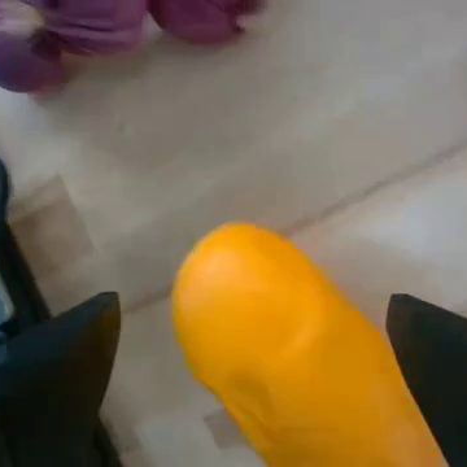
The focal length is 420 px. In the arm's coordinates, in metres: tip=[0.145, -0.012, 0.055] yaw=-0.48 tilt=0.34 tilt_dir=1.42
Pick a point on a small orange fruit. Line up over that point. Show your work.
Small orange fruit: at (299, 344)
Where the gripper would land: (258, 293)
Offset right in the picture ≈ 0.012 m
Offset up in the picture ≈ -0.015 m
Picture right, in the arm's axes = (cos(yaw), sin(yaw)) = (cos(-0.48), sin(-0.48)) = (0.887, -0.462)
Picture up, in the arm's axes = (-sin(yaw), cos(yaw)) = (0.462, 0.887)
Move = offset right × picture right + offset up × picture up = 0.012 × (0.887, -0.462) + (-0.015) × (0.462, 0.887) = (0.004, -0.019) m
Target = tip + move = (0.145, -0.012) + (0.004, -0.019) = (0.149, -0.031) m
Length of the move = √(0.004² + (-0.019)²) = 0.019 m
Lined up already (within 0.02 m)? 0.019 < 0.02, so yes
